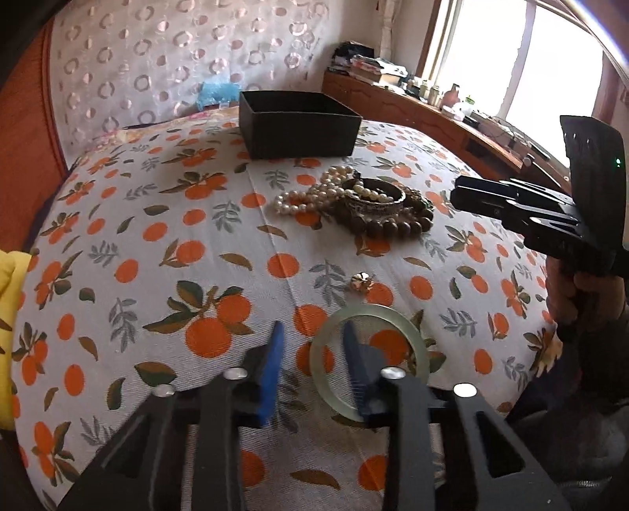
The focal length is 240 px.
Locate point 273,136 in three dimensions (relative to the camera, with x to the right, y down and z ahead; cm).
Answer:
(-4.2, -13.8, 22.6)

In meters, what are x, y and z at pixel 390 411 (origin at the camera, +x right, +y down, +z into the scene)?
(0.024, 0.045, 0.064)

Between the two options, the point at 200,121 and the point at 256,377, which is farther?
the point at 200,121

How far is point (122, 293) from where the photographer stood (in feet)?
0.406

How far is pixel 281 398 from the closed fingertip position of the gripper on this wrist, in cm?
4.2

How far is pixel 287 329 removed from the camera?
133 millimetres

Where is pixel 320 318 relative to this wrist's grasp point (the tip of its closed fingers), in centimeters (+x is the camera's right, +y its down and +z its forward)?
(0.4, -0.4, 1.1)

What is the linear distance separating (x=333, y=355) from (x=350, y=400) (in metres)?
0.027

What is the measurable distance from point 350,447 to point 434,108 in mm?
1790

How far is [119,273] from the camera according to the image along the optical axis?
0.132m

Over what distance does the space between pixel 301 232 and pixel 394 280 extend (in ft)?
0.257

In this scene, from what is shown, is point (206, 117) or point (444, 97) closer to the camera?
point (206, 117)

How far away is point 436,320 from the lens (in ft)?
0.501

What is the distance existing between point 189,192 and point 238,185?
4.8cm

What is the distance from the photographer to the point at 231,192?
0.202m

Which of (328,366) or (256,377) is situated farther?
(328,366)

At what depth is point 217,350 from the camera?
0.118 m

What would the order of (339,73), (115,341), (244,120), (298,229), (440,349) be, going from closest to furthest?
(115,341) < (440,349) < (298,229) < (244,120) < (339,73)

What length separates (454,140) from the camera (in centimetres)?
108.6

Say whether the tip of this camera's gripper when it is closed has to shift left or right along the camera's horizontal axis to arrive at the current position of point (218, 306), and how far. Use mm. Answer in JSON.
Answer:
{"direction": "left", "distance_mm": 56}

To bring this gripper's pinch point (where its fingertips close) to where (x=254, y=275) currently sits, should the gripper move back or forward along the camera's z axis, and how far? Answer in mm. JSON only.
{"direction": "forward", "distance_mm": 22}

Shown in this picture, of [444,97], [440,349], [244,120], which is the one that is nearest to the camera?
[440,349]

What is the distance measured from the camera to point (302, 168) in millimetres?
246

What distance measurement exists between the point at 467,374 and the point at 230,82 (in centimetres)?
227.7

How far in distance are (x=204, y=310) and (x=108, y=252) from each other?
106 millimetres

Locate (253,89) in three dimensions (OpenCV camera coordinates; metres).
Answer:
(-0.523, -1.536, 1.618)

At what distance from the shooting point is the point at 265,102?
0.287 metres
